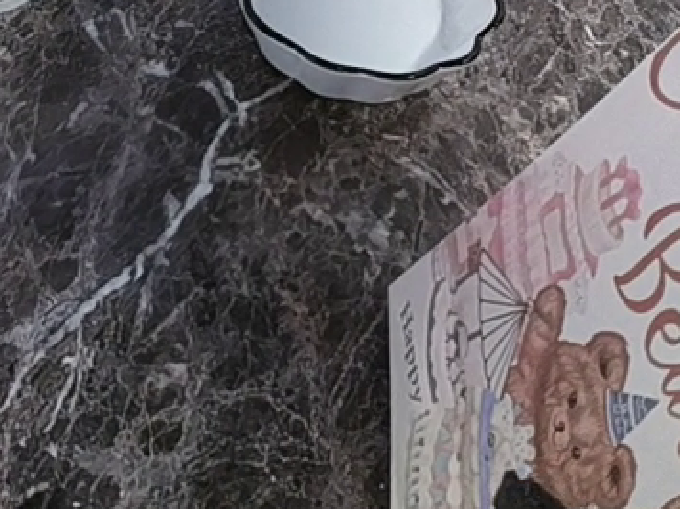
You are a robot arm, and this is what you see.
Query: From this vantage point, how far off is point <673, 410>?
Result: In camera coordinates, point <673, 410> has a depth of 12.6 centimetres.
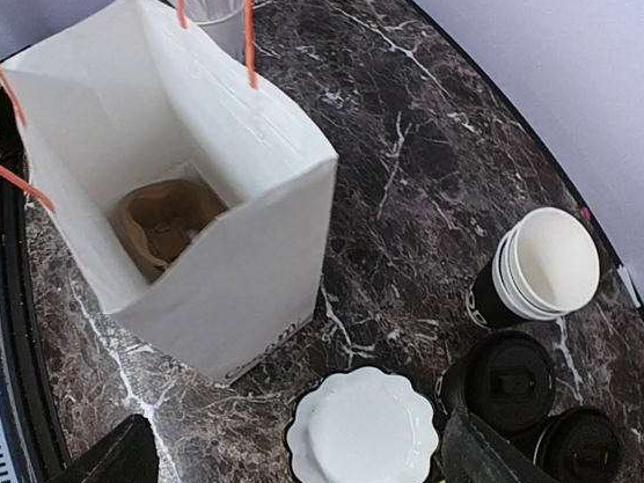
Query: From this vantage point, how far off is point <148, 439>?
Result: In camera coordinates, point <148, 439> has a depth of 9.0 centimetres.
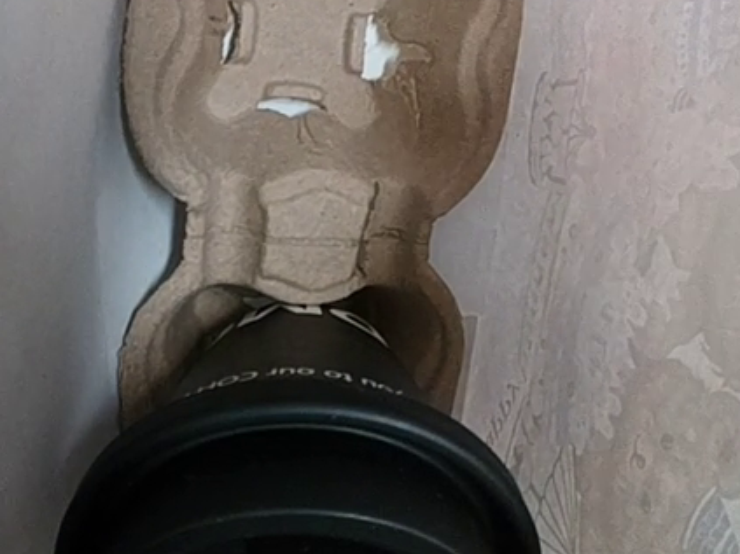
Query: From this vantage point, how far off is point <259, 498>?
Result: In camera coordinates, point <259, 498> has a depth of 6.5 centimetres.
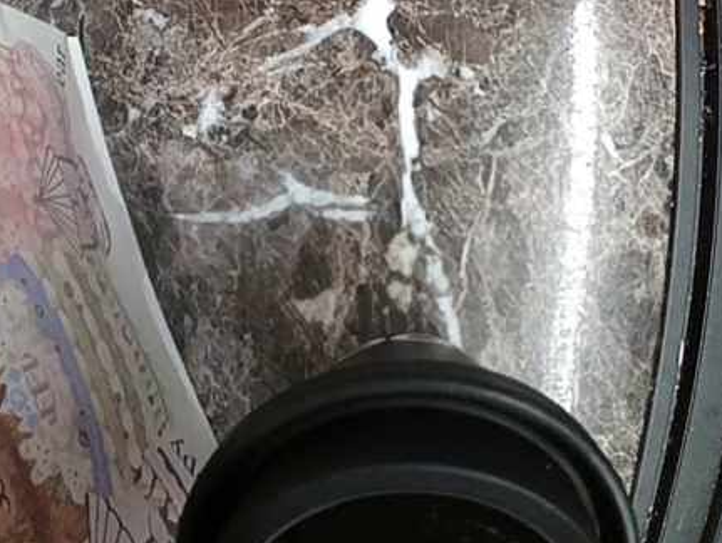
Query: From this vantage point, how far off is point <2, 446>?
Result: In camera coordinates, point <2, 446> has a depth of 10.1 centimetres.
